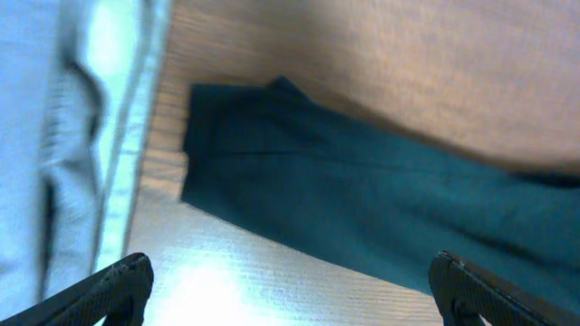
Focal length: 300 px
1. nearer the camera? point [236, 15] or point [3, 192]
point [3, 192]
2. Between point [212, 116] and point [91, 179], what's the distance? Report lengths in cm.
8.6
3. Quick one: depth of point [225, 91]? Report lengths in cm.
21.6
